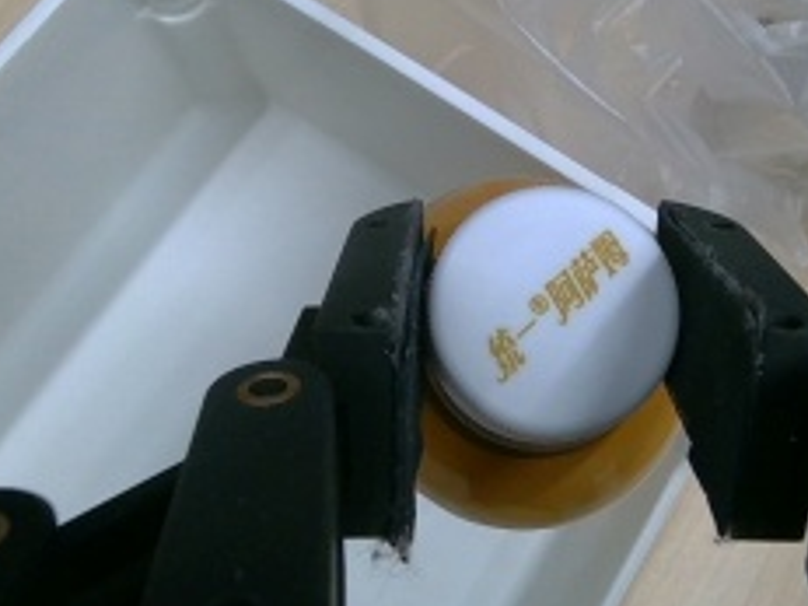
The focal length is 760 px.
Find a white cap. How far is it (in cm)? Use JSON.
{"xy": [550, 317], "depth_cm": 8.9}
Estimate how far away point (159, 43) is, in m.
0.227
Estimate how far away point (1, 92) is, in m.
0.189
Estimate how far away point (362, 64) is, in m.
0.199
